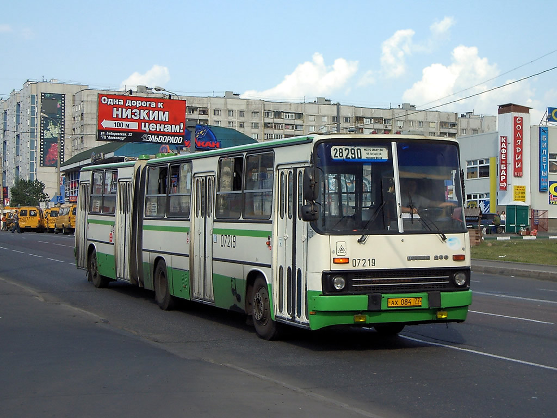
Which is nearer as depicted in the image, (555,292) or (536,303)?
(536,303)

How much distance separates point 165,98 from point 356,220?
153 ft

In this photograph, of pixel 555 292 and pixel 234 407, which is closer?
pixel 234 407

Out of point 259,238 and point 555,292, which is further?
point 555,292

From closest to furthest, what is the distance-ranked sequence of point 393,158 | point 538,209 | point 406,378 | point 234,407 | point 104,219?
point 234,407 < point 406,378 < point 393,158 < point 104,219 < point 538,209

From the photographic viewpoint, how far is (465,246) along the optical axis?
9.81 m

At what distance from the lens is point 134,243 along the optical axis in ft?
51.7

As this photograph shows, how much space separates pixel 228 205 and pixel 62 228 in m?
53.7

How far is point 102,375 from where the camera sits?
7.67 m

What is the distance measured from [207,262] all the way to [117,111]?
4178cm

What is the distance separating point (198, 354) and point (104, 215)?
8700mm

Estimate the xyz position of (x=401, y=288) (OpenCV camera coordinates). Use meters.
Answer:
(1.54, 0.99, 9.45)

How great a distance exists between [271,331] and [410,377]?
2852 millimetres

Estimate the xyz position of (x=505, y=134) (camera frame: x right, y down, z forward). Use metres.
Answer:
(16.74, -5.47, 55.47)

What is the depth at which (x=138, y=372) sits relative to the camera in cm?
791

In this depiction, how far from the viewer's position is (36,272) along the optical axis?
2269 centimetres

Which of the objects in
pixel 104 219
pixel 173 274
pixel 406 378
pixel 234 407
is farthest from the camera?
pixel 104 219

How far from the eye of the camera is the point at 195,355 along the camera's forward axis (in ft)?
31.0

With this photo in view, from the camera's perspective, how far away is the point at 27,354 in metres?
8.84

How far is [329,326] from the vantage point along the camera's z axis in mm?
9750

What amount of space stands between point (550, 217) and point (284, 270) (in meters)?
51.7

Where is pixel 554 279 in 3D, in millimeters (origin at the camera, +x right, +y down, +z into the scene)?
(8582, 2190, 23391)

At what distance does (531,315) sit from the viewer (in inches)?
540
